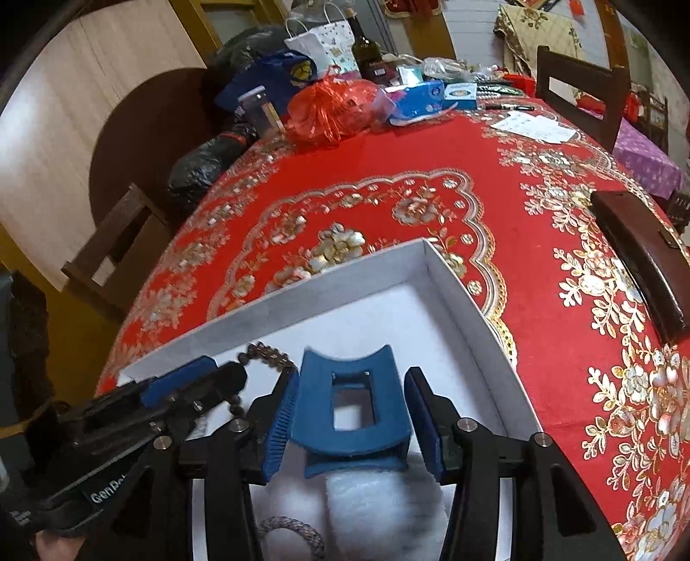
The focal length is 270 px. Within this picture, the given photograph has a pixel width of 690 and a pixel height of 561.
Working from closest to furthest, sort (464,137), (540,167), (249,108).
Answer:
(540,167)
(464,137)
(249,108)

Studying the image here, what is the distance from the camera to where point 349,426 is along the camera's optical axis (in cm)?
14.8

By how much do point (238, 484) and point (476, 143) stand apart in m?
0.43

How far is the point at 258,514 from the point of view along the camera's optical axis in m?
0.12

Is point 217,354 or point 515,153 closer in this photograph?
point 217,354

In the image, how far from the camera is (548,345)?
0.433ft

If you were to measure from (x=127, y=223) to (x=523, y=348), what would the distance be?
1.01 meters

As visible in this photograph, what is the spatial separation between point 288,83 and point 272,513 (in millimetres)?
840

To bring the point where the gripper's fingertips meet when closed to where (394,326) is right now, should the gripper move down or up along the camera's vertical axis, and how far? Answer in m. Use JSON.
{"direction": "up", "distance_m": 0.023}

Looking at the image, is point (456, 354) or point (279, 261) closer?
point (456, 354)

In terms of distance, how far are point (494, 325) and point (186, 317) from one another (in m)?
0.31

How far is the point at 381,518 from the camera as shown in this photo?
0.258 feet

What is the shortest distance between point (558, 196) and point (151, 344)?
0.51 metres

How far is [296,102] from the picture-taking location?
1.470ft

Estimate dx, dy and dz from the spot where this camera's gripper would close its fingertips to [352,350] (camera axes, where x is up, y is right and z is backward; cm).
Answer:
(0.7, 0.3, -4.9)

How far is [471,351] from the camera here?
147mm

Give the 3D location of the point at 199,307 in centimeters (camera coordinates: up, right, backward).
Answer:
(-0.1, -17.3, -27.9)

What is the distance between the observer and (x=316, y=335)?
19.5 cm

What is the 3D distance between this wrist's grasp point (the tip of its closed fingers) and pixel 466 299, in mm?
77

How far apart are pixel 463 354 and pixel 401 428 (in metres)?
0.08

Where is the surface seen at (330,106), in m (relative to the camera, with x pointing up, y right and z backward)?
(0.391, -0.032, -0.413)

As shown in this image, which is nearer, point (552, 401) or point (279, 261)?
point (552, 401)

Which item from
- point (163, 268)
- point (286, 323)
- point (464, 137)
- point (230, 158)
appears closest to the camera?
point (286, 323)

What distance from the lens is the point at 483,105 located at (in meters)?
0.40

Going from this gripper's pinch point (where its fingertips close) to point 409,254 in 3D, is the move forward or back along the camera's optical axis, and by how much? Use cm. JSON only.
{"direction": "forward", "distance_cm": 5.0}

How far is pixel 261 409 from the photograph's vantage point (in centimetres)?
8.5

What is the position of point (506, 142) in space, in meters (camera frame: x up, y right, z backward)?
(0.242, 0.235, -0.283)
